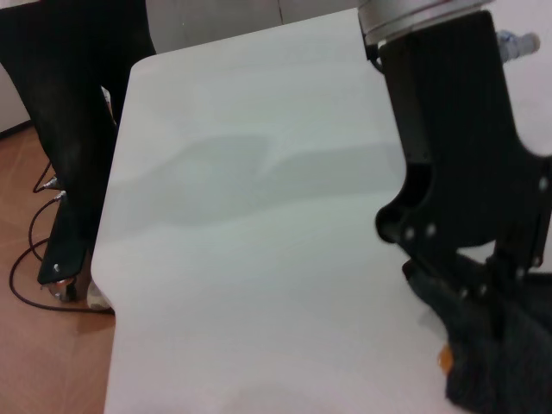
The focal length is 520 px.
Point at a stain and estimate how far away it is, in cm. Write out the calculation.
Pixel: (445, 356)
Edges: (445, 344), (445, 374)
Size in the image = 374 - 344 = 30 px
Actual size: about 1.6 cm
Depth = focal length * actual size / size in the image = 520 * 1.6 / 30 = 27.7 cm
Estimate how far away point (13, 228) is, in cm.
169.7
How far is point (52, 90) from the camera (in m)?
1.162
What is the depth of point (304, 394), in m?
0.273
